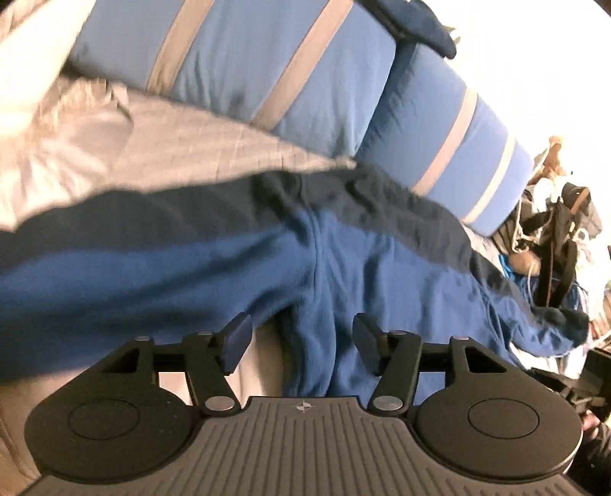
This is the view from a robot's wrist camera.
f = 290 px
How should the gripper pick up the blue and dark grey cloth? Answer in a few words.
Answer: Pinch a raised fold and lift
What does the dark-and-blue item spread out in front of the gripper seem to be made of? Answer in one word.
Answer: Fabric
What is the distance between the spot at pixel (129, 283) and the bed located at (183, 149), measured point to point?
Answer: 209mm.
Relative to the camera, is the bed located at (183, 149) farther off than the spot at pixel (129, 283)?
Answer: Yes.
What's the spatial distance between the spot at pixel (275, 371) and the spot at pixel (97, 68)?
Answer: 452mm.
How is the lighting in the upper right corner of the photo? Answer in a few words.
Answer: Very bright and overexposed
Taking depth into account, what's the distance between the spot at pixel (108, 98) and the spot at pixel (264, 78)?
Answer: 235mm.
